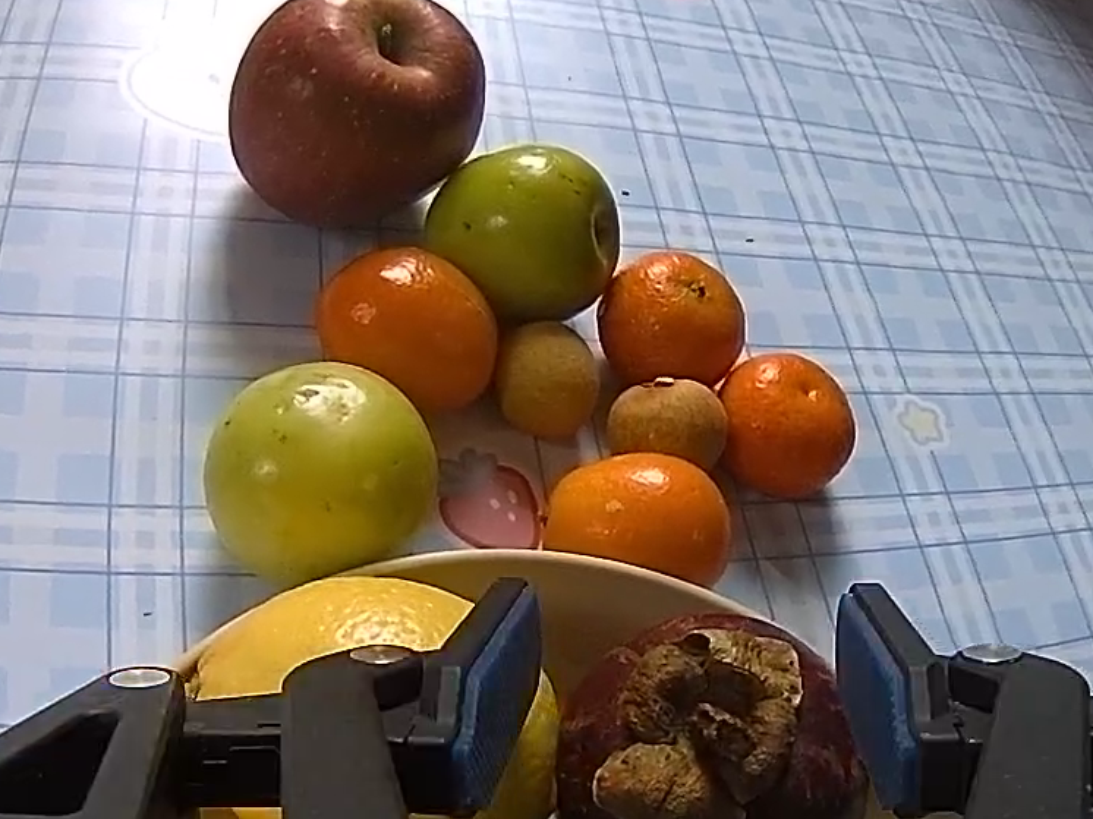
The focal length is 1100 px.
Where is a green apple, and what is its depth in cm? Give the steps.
Location: (525, 223)
Endpoints: (465, 163), (600, 295)
Span in the image = sqrt((600 - 465)**2 + (295 - 163)**2) = 189 px
Actual span ~ 4.7 cm
Distance from the camera = focal length * actual span / span in the image = 1100 * 4.7 / 189 = 27.4 cm
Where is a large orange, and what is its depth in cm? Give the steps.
Location: (784, 408)
Endpoints: (785, 353), (791, 498)
Span in the image = sqrt((791 - 785)**2 + (498 - 353)**2) = 145 px
Actual span ~ 3.6 cm
Distance from the camera = focal length * actual span / span in the image = 1100 * 3.6 / 145 = 27.3 cm
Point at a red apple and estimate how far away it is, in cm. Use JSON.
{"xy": [353, 104], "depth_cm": 24.1}
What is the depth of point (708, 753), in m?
0.17
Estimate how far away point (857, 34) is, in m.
0.45
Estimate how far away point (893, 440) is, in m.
0.31
